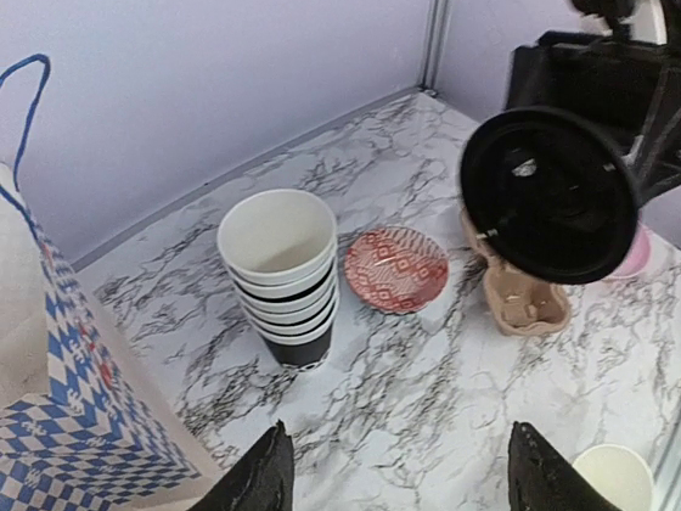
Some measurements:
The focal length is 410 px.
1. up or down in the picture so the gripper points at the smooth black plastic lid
up
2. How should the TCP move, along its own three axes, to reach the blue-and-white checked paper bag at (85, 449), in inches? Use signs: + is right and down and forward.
[-6.5, 3.1, 1.1]
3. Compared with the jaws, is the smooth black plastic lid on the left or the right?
right
